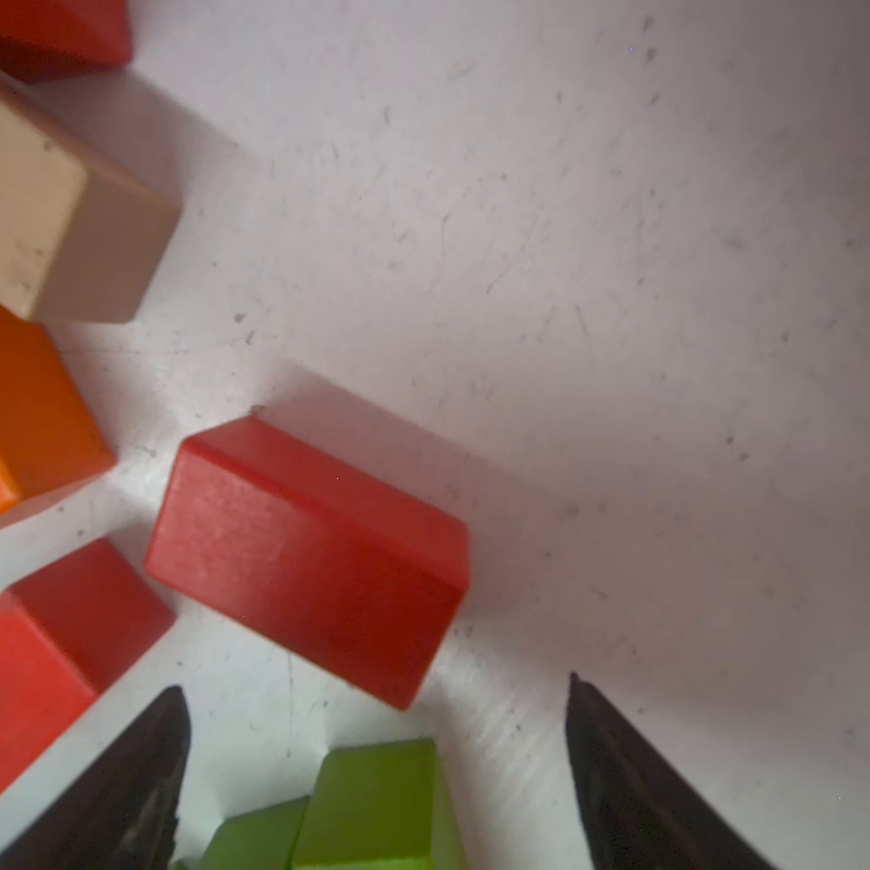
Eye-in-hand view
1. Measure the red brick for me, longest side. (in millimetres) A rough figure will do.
approximately 58 mm
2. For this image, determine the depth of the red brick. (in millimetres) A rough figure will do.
approximately 92 mm
